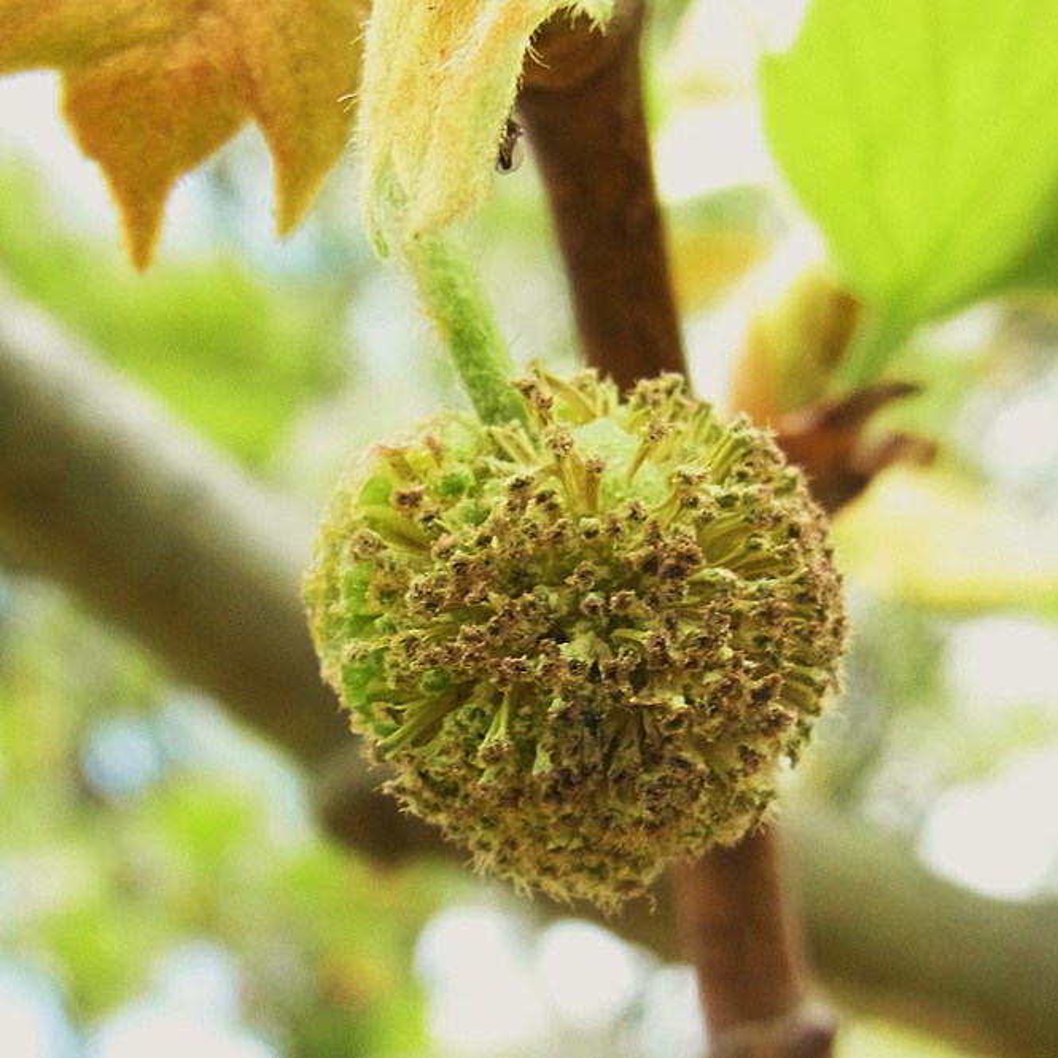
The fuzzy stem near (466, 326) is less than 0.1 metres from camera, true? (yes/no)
yes
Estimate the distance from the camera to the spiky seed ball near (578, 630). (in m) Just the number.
0.049
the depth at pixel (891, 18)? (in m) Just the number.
0.055
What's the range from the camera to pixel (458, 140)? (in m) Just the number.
0.044
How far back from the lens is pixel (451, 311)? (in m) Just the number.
0.049
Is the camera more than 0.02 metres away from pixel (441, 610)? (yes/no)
yes
